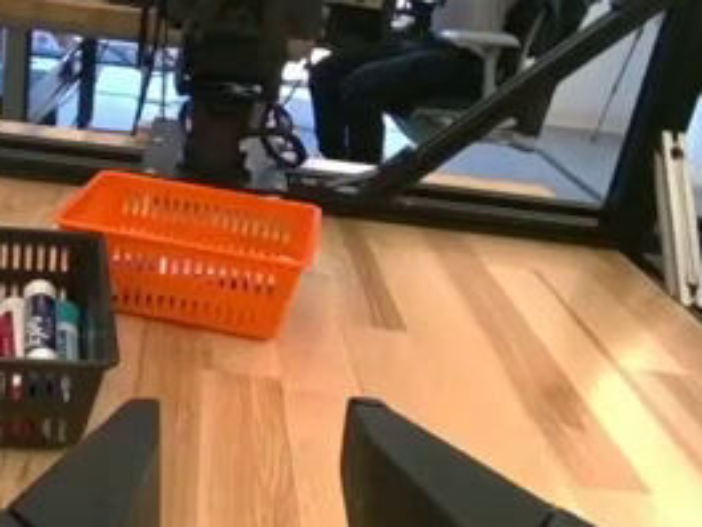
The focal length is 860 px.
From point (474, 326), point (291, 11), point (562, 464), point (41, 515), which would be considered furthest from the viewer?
point (474, 326)

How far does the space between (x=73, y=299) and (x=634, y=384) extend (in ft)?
1.117

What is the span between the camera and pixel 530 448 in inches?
18.20

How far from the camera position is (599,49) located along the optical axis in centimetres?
73.4

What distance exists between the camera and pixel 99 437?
8.8 cm

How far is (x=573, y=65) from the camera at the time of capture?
0.737 m

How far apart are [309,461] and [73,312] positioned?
0.154m

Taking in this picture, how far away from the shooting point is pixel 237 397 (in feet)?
1.473

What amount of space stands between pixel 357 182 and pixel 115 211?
10.40 inches

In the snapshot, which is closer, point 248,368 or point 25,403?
point 25,403

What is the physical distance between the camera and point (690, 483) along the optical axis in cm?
46.4

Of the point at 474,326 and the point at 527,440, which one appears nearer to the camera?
the point at 527,440

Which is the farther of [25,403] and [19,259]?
[19,259]

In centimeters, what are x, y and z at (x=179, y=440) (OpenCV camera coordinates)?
(-8.2, 8.4, 40.1)

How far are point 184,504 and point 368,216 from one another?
44.5 centimetres

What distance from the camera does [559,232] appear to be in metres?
0.804

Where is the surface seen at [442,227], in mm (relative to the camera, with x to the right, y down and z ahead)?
(76, -31, 786)

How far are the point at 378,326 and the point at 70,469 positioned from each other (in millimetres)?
491

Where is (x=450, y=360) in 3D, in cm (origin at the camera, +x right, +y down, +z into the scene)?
(5.7, 5.9, 54.2)

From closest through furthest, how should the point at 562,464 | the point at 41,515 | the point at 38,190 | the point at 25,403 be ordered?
the point at 41,515 < the point at 25,403 < the point at 562,464 < the point at 38,190

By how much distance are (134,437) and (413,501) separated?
0.096 ft

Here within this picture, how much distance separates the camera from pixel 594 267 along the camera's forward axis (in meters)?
0.759

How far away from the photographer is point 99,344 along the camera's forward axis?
39.0 centimetres
